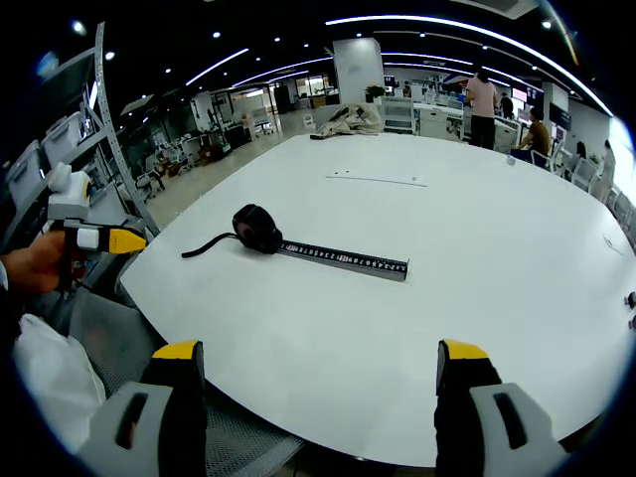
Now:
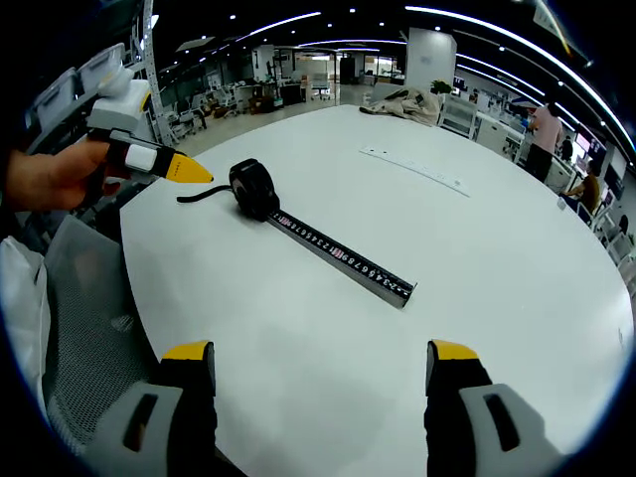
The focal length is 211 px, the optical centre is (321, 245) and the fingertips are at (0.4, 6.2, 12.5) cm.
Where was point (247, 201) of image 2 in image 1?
[256, 239]
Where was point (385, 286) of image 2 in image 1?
[386, 269]
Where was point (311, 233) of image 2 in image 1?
[317, 250]
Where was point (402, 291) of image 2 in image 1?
[400, 268]
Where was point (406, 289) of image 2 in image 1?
[403, 266]
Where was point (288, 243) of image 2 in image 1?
[301, 264]
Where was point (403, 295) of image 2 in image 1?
[402, 270]
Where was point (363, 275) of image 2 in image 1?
[368, 267]
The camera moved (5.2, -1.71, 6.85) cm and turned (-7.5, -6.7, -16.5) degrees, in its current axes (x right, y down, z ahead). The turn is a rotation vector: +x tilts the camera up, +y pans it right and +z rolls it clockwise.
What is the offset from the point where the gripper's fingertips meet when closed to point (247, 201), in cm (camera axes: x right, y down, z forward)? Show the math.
In image 1: (256, 239)
Lens distortion: small
Corrected for the turn = (256, 239) rotated by (7.5, 6.7, 16.5) degrees = (289, 197)
Parallax in x = 289 - 247 = 42 px
Pixels from centre = 289 - 321 = -32 px
Depth = (focal length · move right - pixels from centre · move ahead) / parallax = (211 · 5.2 - (-32) · 6.85) / 42 = (1097.2 - (-219.2)) / 42 = 1316.4 / 42 = 31.3 cm
Right of the camera ≈ -11.7 cm
Down from the camera ≈ -7.0 cm
From the fingertips = (right, down, depth) - fingertips = (-11.7, -7.0, 31.3) - (0.4, 6.2, 12.5) = (-12.1, -13.2, 18.8) cm
Between the fingers? no
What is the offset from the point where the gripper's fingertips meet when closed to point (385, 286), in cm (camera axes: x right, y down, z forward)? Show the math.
In image 1: (386, 269)
Lens distortion: small
Corrected for the turn = (386, 269) rotated by (7.5, 6.7, 16.5) degrees = (407, 264)
Parallax in x = 407 - 385 = 22 px
Pixels from centre = 407 - 321 = 86 px
Depth = (focal length · move right - pixels from centre · move ahead) / parallax = (211 · 5.2 - 86 · 6.85) / 22 = (1097.2 - 589.1) / 22 = 508.1 / 22 = 23.1 cm
Right of the camera ≈ 7.3 cm
Down from the camera ≈ 4.8 cm
From the fingertips = (right, down, depth) - fingertips = (7.3, 4.8, 23.1) - (0.4, 6.2, 12.5) = (6.9, -1.4, 10.6) cm
Between the fingers? no
